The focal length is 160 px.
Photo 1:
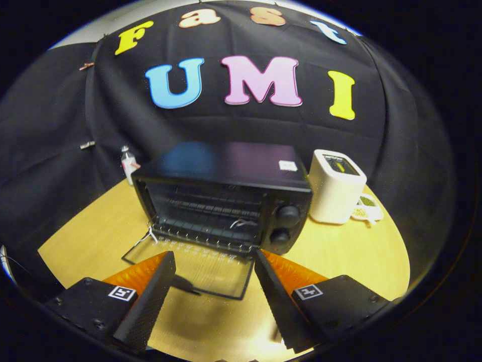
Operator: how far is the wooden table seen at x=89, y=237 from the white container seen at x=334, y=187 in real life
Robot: 70.7cm
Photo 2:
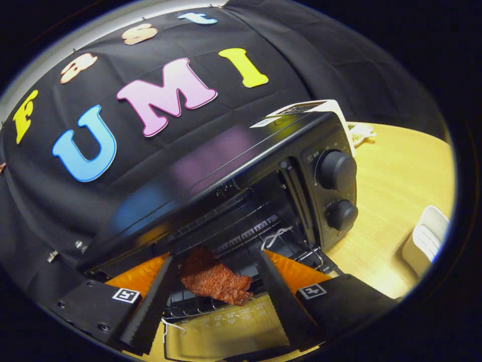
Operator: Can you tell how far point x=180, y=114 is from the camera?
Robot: 56.1cm
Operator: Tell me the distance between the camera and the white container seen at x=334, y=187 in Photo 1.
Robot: 35.1cm
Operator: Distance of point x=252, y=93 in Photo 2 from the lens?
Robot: 64.7cm
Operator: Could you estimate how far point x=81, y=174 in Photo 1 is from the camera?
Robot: 63.7cm
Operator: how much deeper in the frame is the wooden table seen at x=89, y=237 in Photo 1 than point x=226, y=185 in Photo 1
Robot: 7.5cm
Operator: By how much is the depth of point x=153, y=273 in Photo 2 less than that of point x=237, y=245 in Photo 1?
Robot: 21.9cm
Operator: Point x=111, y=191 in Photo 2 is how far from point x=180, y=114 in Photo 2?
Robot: 45.7cm
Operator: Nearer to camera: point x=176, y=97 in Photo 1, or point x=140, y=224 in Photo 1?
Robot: point x=140, y=224 in Photo 1
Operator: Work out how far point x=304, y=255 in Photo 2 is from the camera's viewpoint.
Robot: 16.6cm
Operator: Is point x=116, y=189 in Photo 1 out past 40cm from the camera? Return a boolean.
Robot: true
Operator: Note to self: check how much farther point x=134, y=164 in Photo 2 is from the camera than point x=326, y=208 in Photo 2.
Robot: 39.8cm
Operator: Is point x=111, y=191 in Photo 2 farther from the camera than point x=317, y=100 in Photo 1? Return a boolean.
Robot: false
